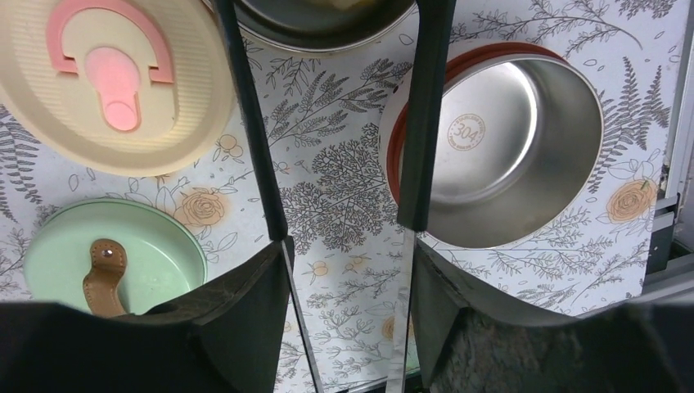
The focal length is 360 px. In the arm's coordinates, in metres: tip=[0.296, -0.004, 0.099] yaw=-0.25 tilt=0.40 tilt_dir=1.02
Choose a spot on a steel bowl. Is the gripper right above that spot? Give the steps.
Steel bowl: pixel (521, 112)
Spot straight below the gripper: (332, 159)
Error right in the picture ≈ 0.121 m
Error up in the picture ≈ 0.029 m
Picture right, in the arm's axes = (cos(yaw), sin(yaw)) = (cos(-0.25), sin(-0.25)) = (0.969, -0.247)
Picture up, in the arm's axes = (-sin(yaw), cos(yaw)) = (0.247, 0.969)
Move = error right × picture right + error up × picture up = 0.121 × (0.969, -0.247) + 0.029 × (0.247, 0.969) = (0.124, -0.002) m
New position = tip + move = (0.296, -0.004) + (0.124, -0.002) = (0.420, -0.006) m
Distance to move = √(0.124² + (-0.002)²) = 0.124 m
Lined up (within 0.02 m)? 0.124 ≥ 0.02, so no
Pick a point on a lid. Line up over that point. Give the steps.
Lid: pixel (167, 268)
Spot straight below the gripper: (332, 159)
Error right in the picture ≈ -0.112 m
Error up in the picture ≈ -0.059 m
Picture right, in the arm's axes = (cos(yaw), sin(yaw)) = (cos(-0.25), sin(-0.25)) = (0.969, -0.247)
Picture up, in the arm's axes = (-sin(yaw), cos(yaw)) = (0.247, 0.969)
Move = error right × picture right + error up × picture up = -0.112 × (0.969, -0.247) + (-0.059) × (0.247, 0.969) = (-0.123, -0.030) m
New position = tip + move = (0.296, -0.004) + (-0.123, -0.030) = (0.173, -0.034) m
Distance to move = √((-0.123)² + (-0.030)²) = 0.127 m
Already lined up (within 0.02 m)? 0.127 ≥ 0.02, so no
